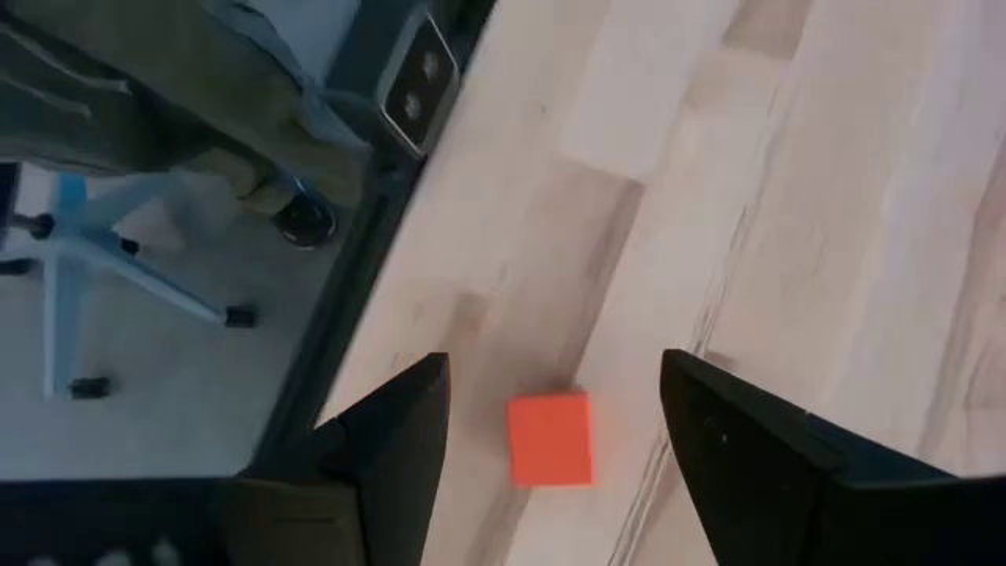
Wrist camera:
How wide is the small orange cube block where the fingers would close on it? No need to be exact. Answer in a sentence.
I'd say 28 millimetres.
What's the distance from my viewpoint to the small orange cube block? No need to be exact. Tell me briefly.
178 millimetres.
